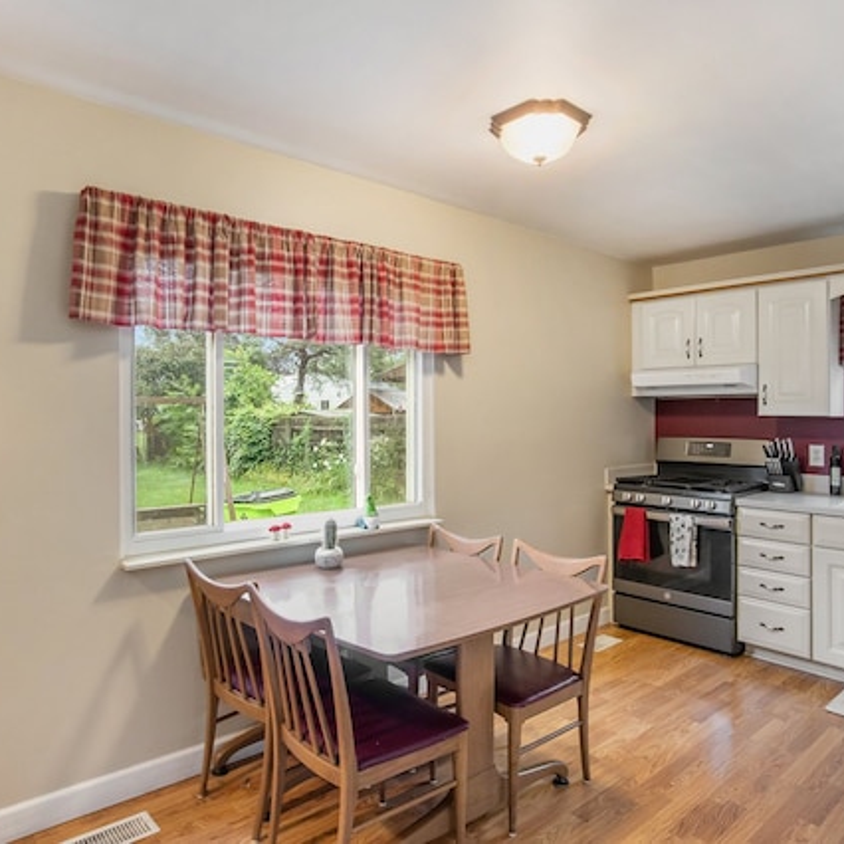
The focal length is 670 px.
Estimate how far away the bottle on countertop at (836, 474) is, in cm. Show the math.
Edges: (836, 445), (834, 496)
Actual span ≈ 29.8 cm
Span in pixels = sqrt((836 - 834)^2 + (496 - 445)^2) = 51 px
Distance = focal length * actual span / span in pixels = 670 * 29.8 / 51 = 391.5 cm
